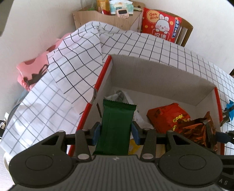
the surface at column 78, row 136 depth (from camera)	8.6 centimeters
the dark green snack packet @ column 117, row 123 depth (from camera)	13.4 centimeters
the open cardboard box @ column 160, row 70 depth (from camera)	22.0 centimeters
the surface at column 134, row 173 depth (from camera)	4.5 centimeters
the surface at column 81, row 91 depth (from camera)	30.0 centimeters
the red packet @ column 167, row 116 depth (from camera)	20.3 centimeters
